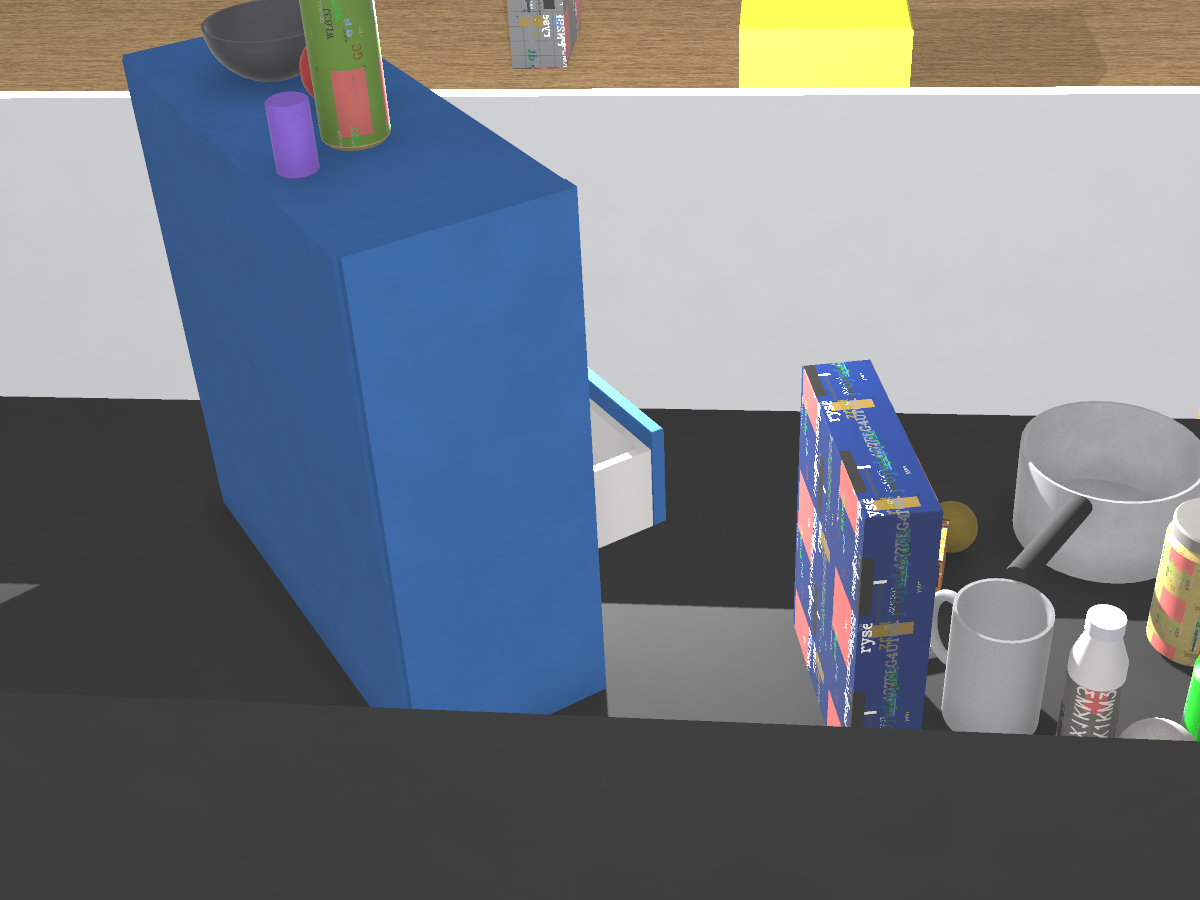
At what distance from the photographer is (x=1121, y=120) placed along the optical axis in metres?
1.54

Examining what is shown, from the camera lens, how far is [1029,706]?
1255 millimetres

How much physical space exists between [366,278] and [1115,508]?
73.8cm

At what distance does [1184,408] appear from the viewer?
1.72 meters

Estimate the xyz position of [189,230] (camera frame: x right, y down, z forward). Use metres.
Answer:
(-0.356, -0.190, 1.333)

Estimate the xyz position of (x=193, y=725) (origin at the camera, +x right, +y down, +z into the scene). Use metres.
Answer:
(-0.178, 0.121, 0.674)

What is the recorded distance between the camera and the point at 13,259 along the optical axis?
1.77 m

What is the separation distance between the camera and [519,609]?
4.095 ft

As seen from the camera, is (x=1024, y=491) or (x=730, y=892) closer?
(x=730, y=892)

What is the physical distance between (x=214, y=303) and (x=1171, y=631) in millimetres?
878

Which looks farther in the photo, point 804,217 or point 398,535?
point 804,217

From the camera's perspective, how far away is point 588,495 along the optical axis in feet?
4.03

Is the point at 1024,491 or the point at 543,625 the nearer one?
the point at 543,625

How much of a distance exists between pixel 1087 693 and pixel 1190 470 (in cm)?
36.7

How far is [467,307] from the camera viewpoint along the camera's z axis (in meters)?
1.08

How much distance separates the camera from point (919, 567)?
1113 mm

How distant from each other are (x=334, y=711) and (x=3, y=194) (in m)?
1.25

